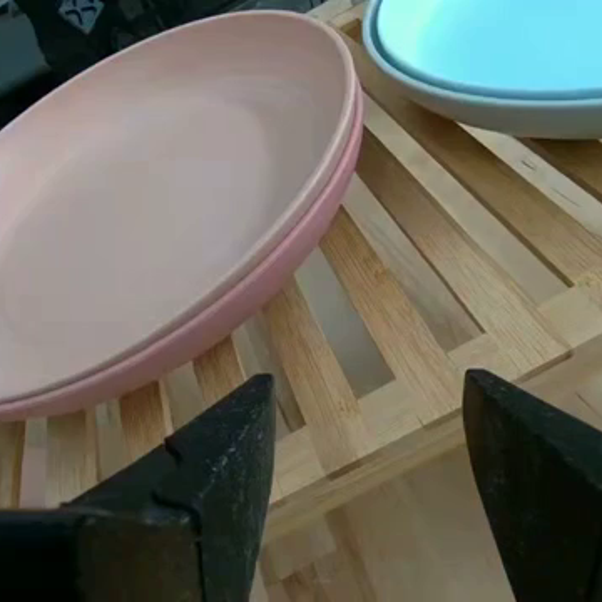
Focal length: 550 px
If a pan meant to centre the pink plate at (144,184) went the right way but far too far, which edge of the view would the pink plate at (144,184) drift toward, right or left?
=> right
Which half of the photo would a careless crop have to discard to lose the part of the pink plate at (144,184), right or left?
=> left
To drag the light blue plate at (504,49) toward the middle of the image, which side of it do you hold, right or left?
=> left
